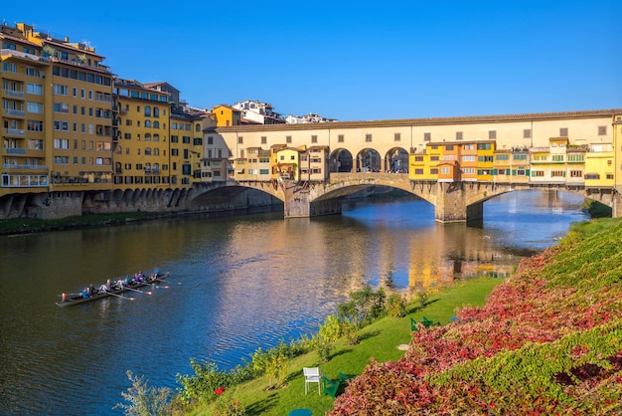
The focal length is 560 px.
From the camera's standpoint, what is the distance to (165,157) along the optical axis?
72.3m

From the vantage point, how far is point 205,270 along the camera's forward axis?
3691 centimetres

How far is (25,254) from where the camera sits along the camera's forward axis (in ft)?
134

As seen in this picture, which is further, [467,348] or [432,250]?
[432,250]

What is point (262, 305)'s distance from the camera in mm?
27688

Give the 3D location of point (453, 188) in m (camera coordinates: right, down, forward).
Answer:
(15.41, -2.09, 60.59)

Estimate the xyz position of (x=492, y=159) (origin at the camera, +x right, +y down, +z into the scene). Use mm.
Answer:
(19044, -5061, 58875)

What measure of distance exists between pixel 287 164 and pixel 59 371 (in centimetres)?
5287

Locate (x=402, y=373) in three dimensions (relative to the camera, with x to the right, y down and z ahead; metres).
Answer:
(1.69, 3.05, 10.32)

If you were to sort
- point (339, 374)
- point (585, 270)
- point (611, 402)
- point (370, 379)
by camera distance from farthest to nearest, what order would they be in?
1. point (585, 270)
2. point (339, 374)
3. point (370, 379)
4. point (611, 402)

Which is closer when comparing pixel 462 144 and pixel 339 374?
pixel 339 374

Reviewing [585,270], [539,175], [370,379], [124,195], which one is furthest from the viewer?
[124,195]

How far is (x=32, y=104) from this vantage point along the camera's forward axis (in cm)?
5406

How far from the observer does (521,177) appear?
57.1 m

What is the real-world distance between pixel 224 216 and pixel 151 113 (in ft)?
51.8

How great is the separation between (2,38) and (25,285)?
98.1 feet

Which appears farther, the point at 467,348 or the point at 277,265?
the point at 277,265

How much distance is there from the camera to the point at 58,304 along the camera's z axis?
27109 millimetres

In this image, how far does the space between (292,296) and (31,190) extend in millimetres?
36269

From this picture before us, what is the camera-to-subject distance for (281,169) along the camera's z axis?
7088 cm

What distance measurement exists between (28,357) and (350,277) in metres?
18.9

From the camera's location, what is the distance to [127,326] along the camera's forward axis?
24.3 metres

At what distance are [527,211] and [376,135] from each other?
86.3ft
